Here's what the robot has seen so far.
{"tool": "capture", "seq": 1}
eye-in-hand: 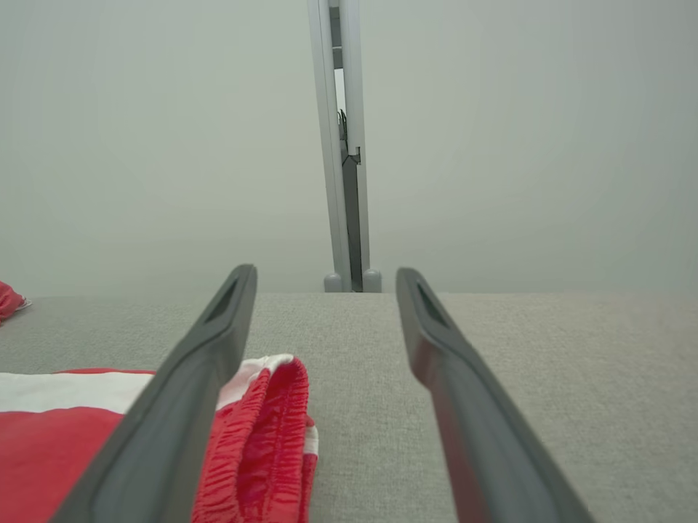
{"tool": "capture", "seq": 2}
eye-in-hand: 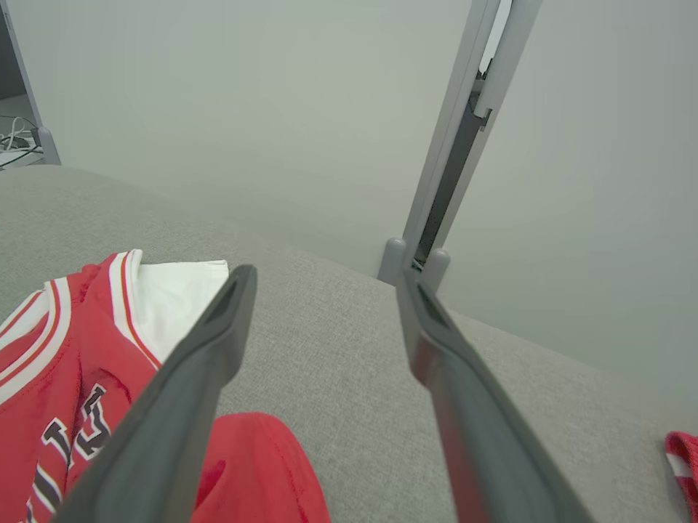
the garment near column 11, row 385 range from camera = 21.3 centimetres
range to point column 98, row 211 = 41.5 centimetres
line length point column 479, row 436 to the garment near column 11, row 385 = 28.9 centimetres
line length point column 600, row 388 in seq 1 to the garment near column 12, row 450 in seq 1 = 40.1 centimetres
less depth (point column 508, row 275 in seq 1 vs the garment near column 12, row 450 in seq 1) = The garment near column 12, row 450 in seq 1
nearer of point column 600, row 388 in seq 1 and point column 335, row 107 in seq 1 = Point column 600, row 388 in seq 1
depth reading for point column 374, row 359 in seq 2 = 30.3 centimetres
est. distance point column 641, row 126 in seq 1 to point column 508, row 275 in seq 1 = 34.1 centimetres
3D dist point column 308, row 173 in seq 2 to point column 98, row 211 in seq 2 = 37.7 centimetres
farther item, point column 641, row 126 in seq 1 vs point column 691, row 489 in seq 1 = Point column 641, row 126 in seq 1
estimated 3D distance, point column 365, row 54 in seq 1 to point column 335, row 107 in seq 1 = 10.1 centimetres
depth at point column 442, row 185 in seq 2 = 63.7 centimetres
